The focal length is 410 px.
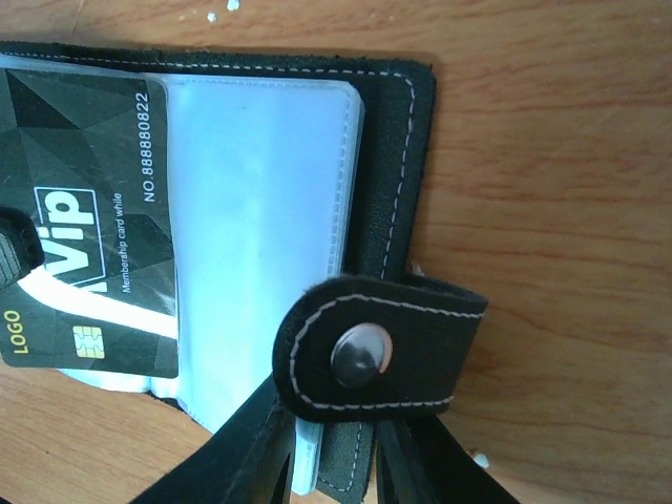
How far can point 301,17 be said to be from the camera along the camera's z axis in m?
0.09

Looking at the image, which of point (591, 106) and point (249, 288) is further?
point (249, 288)

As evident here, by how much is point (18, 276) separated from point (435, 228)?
0.11m

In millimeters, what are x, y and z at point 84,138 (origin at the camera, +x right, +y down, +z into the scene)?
(-62, -28, 100)

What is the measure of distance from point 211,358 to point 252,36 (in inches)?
3.14

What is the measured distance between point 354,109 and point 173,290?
0.230 ft

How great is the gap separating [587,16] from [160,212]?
9.8 cm

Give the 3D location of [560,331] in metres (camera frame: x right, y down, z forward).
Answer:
(0.042, 0.015, 0.077)

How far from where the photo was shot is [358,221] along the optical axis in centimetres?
8.3

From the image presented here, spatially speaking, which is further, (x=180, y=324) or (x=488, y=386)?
(x=180, y=324)

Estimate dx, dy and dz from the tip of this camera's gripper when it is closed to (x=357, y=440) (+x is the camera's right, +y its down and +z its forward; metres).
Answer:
(0.004, 0.013, 0.001)

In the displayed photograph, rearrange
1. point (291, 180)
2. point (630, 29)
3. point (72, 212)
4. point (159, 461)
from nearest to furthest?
point (630, 29) < point (291, 180) < point (72, 212) < point (159, 461)

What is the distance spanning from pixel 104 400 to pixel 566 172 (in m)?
0.17

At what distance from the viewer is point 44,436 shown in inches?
7.12

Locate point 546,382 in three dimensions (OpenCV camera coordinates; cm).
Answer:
(4.1, 2.6, 8.0)

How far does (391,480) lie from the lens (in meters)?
0.08

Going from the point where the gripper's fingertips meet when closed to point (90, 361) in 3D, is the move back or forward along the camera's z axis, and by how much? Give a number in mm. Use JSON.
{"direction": "forward", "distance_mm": 26}

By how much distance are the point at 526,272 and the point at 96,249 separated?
105 millimetres

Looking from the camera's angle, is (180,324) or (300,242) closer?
(300,242)

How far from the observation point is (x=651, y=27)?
2.41 inches

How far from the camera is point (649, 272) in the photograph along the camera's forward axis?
68 millimetres

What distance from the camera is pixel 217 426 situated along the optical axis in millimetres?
113

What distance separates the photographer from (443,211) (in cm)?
8.1

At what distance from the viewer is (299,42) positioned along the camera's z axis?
8.6 cm

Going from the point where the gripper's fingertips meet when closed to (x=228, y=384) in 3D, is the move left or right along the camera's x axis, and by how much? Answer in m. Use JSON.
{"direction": "left", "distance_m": 0.029}

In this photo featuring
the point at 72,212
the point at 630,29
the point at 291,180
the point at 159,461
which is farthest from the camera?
the point at 159,461

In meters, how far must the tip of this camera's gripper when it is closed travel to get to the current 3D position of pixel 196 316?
0.04
